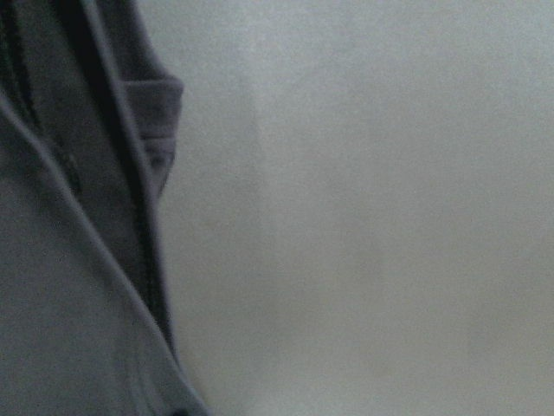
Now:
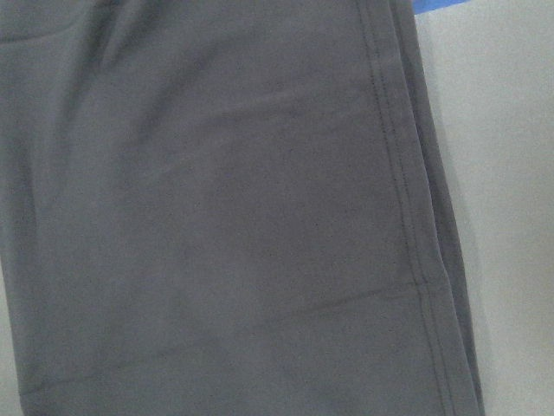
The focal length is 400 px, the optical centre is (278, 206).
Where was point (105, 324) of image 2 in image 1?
out of view
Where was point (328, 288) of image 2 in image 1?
out of view
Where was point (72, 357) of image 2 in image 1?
out of view
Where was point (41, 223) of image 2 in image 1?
out of view
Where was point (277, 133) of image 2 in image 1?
out of view
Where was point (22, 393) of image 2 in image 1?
out of view
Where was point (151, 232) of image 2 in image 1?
out of view
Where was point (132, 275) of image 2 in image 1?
out of view
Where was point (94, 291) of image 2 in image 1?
out of view
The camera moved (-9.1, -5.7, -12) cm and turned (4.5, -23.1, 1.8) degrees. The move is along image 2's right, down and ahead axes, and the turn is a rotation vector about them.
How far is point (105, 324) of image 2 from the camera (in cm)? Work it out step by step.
Match in image 1: out of view, so can't triangulate
Estimated depth ≈ 31.6 cm
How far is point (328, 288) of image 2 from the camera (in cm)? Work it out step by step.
Match in image 1: out of view, so can't triangulate
Estimated depth ≈ 28.0 cm
